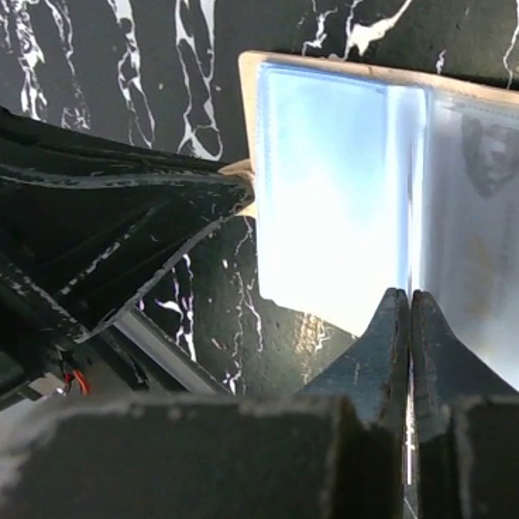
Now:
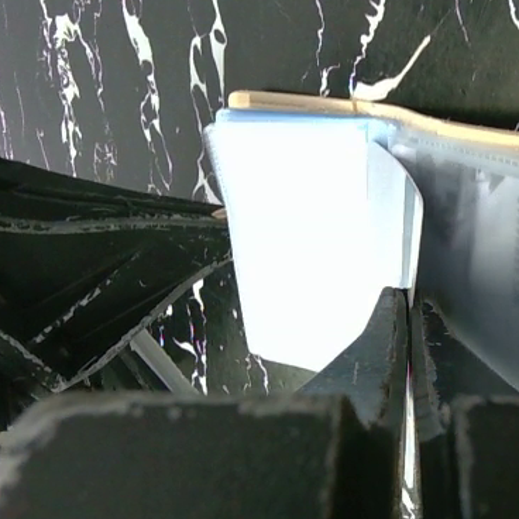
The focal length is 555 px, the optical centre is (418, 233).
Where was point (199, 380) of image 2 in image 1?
[185, 336]
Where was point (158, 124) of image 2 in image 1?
[139, 82]
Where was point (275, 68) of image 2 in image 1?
[270, 16]
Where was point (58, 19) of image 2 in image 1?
out of view
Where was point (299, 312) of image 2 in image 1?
[301, 245]
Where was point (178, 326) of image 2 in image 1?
[161, 286]
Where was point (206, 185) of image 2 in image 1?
[194, 139]
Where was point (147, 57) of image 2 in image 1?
[126, 14]
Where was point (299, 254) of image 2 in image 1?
[301, 189]
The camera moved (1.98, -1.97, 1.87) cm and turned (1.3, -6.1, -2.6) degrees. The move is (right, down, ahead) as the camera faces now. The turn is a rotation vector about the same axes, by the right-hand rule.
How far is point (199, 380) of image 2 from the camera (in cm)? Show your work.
Same point in image 1: (185, 336)
Lens distortion: small
With the camera's turn undone = (185, 336) rotated by (-1.3, 6.1, 2.6) degrees = (246, 336)
Disparity in x = 246 − 199 = 47 px
Pixels from centre = 246 − 418 = -172 px
Depth = (focal length × move right − pixels from centre × move ahead) ÷ disparity = (555 × 1.98 − (-172) × 1.87) ÷ 47 = (1098.9 − (-321.64)) ÷ 47 = 1420.54 ÷ 47 = 30.2 cm
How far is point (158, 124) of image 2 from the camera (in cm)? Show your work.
Same point in image 1: (139, 82)
Lens distortion: small
With the camera's turn undone = (139, 82) rotated by (-1.3, 6.1, 2.6) degrees = (217, 91)
Disparity in x = 217 − 158 = 59 px
Pixels from centre = 217 − 418 = -201 px
Depth = (focal length × move right − pixels from centre × move ahead) ÷ disparity = (555 × 1.98 − (-201) × 1.87) ÷ 59 = (1098.9 − (-375.87)) ÷ 59 = 1474.77 ÷ 59 = 25.0 cm
